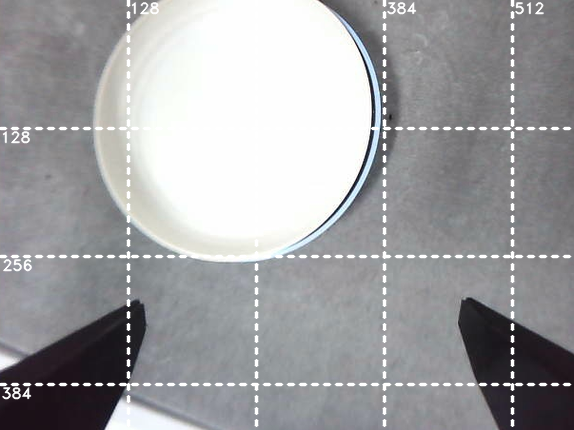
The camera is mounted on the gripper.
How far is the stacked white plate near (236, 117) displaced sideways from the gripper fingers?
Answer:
left 5.1 centimeters
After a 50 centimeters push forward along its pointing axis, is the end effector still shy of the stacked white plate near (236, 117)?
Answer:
no
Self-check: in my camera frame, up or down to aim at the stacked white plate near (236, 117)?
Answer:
up
